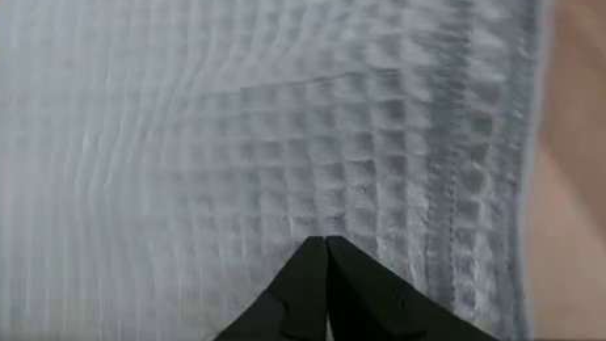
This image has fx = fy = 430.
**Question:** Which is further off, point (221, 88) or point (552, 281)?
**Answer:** Point (221, 88) lies farther out.

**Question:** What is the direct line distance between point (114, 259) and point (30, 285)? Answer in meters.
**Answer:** I'd say 0.041 meters.

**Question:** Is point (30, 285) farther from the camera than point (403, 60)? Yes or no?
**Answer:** yes

